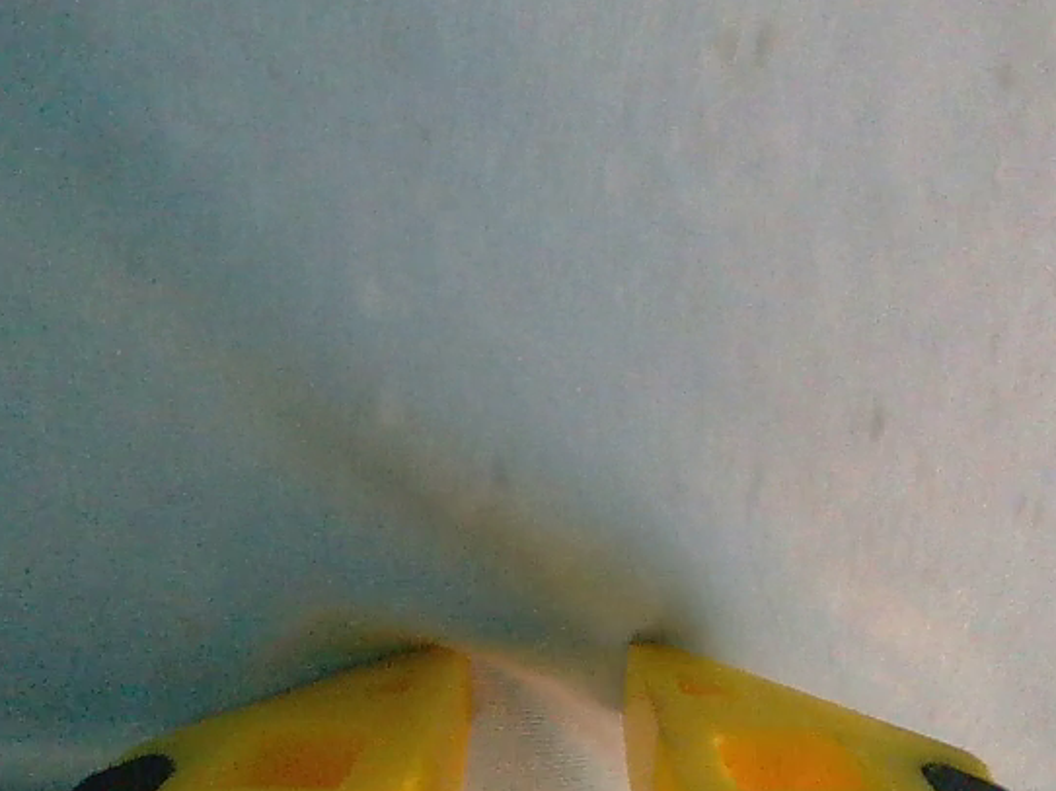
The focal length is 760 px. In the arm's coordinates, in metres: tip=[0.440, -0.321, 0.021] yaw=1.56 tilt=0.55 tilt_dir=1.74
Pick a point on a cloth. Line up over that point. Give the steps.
Cloth: pixel (690, 228)
Going straight down, the gripper lands at: (526, 660)
Gap right in the image ≈ 0.021 m
Gap up in the image ≈ 0.053 m
Image right, in the arm's axes = (cos(yaw), sin(yaw)) = (cos(1.56), sin(1.56)) = (0.011, 1.000)
Image up, in the arm's axes = (-sin(yaw), cos(yaw)) = (-1.000, 0.011)
Move = gap right × image right + gap up × image up = 0.021 × (0.011, 1.000) + 0.053 × (-1.000, 0.011) = (-0.053, 0.022) m
Goal = tip + move = (0.440, -0.321) + (-0.053, 0.022) = (0.387, -0.299) m
Length of the move = √((-0.053)² + 0.022²) = 0.057 m
Lined up before moving (within 0.02 m)? 0.057 ≥ 0.02, so no
